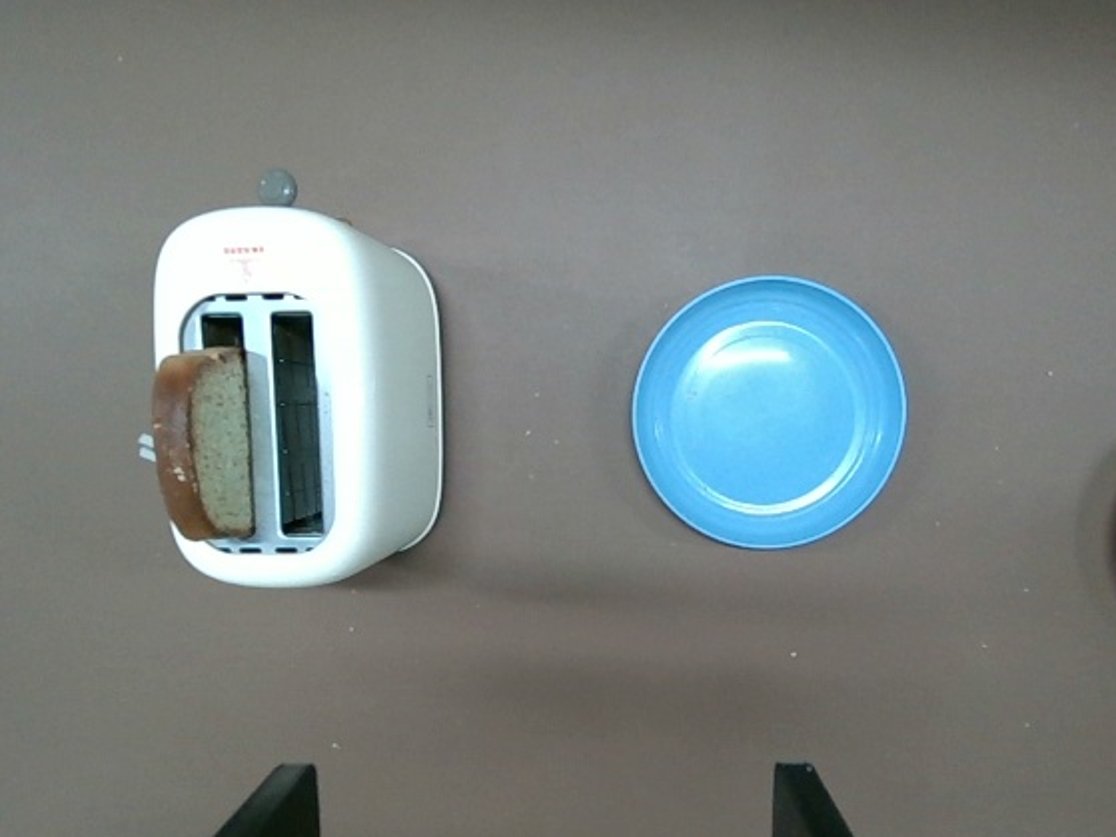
Operator: Measured side to side, is the blue plate larger than 0.4 m? Return a boolean.
Robot: False
Operator: how long the bread @ [198, 390] in real life
Robot: 0.097 m
Operator: I want the one farther from the camera, the blue plate or the toaster.
Robot: The blue plate
Operator: What depth does the camera see the bread @ [198, 390] at?
Robot: 0.396 m
